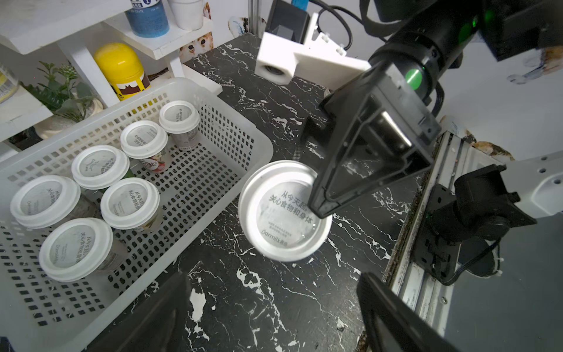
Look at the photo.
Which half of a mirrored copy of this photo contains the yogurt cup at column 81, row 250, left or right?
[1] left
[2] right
[2] right
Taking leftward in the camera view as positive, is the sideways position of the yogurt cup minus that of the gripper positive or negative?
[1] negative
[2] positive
[2] positive
